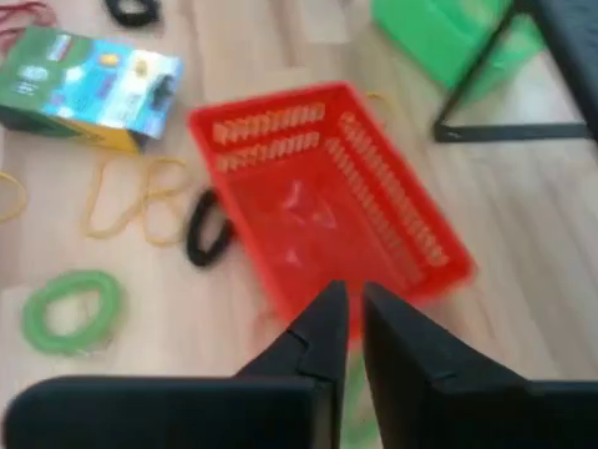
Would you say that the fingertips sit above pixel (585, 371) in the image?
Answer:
yes
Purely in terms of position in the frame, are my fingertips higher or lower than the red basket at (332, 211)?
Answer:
lower
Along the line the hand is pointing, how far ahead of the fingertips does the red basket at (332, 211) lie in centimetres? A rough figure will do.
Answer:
17
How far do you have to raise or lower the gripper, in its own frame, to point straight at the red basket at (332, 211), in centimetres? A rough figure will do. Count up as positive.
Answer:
-3
